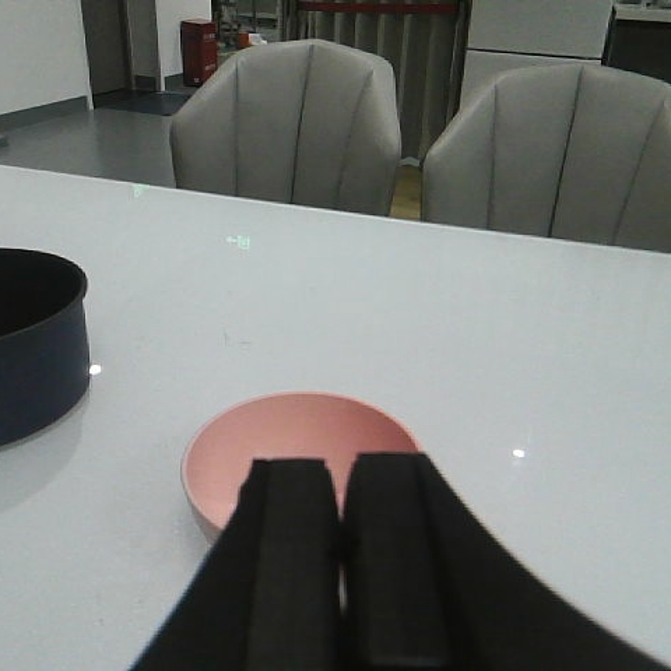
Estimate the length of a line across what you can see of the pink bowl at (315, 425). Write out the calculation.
True span: about 13.7 cm
Opposite edges: (184, 482), (403, 426)
Span in pixels = sqrt((403 - 184)^2 + (482 - 426)^2) = 226 px
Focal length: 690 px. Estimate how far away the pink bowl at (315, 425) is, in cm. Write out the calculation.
Distance from the camera = focal length * true span / span in pixels = 690 * 13.7 / 226 = 41.8 cm
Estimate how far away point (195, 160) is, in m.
1.382
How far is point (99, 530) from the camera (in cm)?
41.0
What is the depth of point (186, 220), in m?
0.917
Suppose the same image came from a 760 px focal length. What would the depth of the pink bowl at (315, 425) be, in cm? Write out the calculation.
Distance from the camera = focal length * true span / span in pixels = 760 * 13.7 / 226 = 46.1 cm
